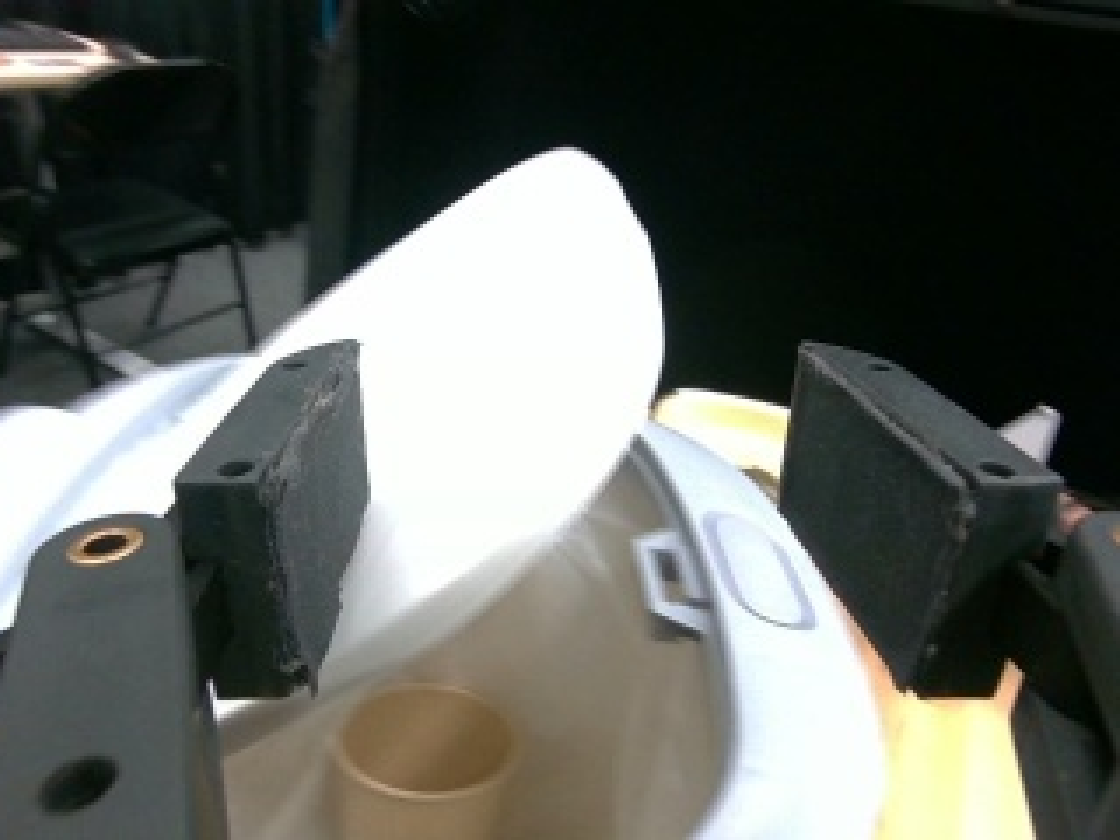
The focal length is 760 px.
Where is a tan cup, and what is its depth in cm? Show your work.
Location: (425, 747)
Opposite edges: (337, 761), (516, 761)
Size in the image = 516 - 337 = 179 px
Actual size ≈ 6.8 cm
Depth = focal length · actual size / size in the image = 760 · 6.8 / 179 = 28.9 cm
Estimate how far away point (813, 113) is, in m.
1.089
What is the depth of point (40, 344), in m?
1.992
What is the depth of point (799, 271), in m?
1.172
